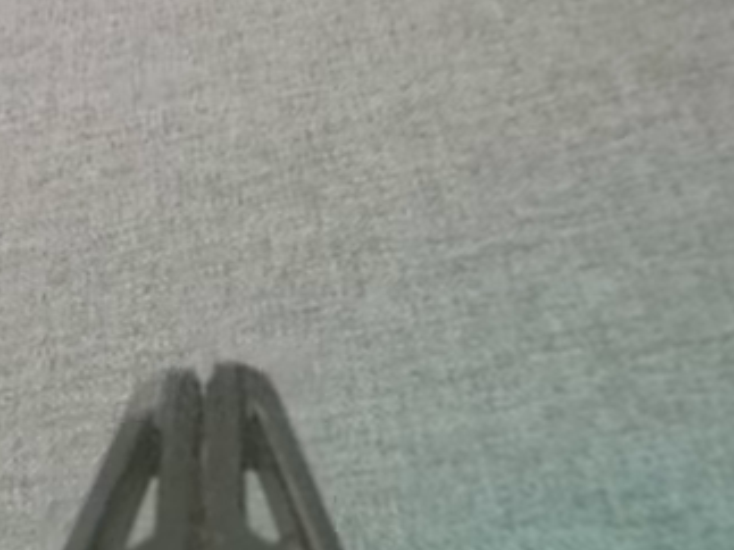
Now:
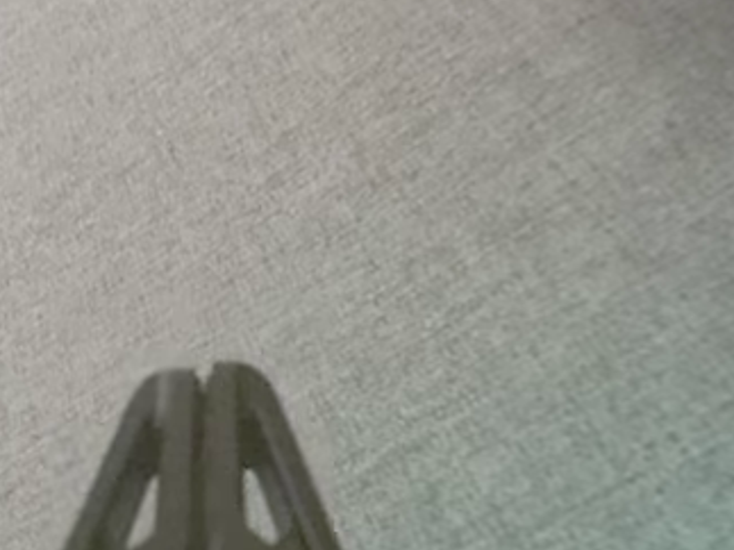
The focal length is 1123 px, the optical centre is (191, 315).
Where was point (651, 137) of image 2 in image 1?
out of view
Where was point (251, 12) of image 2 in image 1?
out of view
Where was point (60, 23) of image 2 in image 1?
out of view
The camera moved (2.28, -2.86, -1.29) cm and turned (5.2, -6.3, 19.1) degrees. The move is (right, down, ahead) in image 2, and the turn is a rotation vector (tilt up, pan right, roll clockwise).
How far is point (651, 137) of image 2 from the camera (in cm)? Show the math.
Same point in image 1: out of view, so can't triangulate
Depth ≈ 15.1 cm
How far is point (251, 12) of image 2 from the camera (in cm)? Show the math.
Same point in image 1: out of view, so can't triangulate
Depth ≈ 22.4 cm
